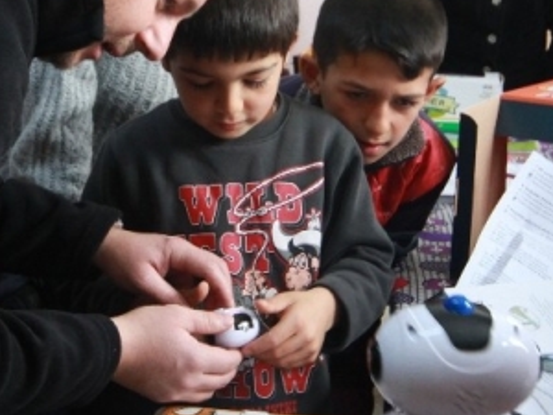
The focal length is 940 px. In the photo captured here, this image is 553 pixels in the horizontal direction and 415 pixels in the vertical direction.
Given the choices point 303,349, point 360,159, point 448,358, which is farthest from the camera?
point 360,159

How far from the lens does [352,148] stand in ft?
3.82

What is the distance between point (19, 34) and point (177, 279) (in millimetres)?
463

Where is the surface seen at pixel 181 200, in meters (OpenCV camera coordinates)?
(-0.11, -0.01, 1.09)

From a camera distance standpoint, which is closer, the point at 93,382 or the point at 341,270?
the point at 93,382

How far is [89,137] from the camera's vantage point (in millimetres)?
1246

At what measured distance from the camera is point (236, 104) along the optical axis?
1069mm

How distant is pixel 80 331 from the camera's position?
687 millimetres

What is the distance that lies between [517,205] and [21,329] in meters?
0.70

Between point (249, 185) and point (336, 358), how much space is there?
31 centimetres

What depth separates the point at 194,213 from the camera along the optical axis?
3.58 ft

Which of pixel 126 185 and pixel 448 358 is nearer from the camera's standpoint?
pixel 448 358

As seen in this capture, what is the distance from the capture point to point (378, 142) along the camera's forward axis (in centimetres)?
127

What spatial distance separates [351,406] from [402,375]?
0.69 meters

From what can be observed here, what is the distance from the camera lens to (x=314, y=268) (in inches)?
43.9

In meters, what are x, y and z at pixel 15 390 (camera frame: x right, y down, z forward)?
(-0.18, 0.13, 0.64)

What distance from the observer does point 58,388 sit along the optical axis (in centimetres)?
66

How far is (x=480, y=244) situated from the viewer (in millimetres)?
1150

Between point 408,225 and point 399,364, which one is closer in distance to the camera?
point 399,364

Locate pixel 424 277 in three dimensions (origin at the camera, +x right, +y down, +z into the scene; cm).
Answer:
(19, 9, 131)

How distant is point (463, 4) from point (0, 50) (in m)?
2.04

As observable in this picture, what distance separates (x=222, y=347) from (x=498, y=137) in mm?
586

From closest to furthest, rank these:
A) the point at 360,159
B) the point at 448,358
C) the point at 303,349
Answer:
the point at 448,358 < the point at 303,349 < the point at 360,159
